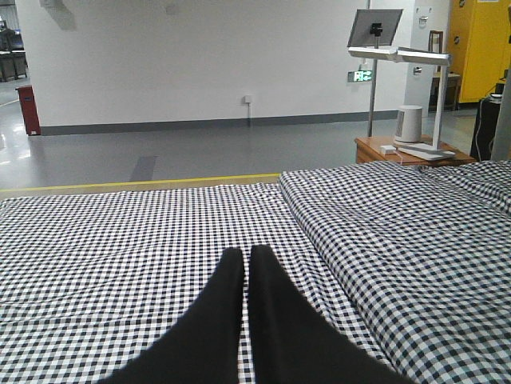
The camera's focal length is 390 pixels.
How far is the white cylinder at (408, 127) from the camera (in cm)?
195.0
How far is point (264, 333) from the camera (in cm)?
8.8
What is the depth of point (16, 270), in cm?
100.2
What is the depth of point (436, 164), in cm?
174.7
